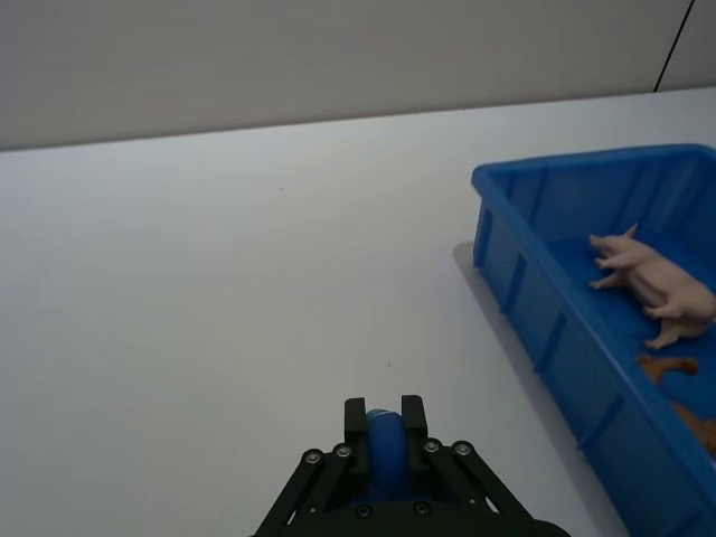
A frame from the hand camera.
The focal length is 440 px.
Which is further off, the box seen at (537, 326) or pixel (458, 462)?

That's the box seen at (537, 326).

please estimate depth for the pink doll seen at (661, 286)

It's 26.1 centimeters away.

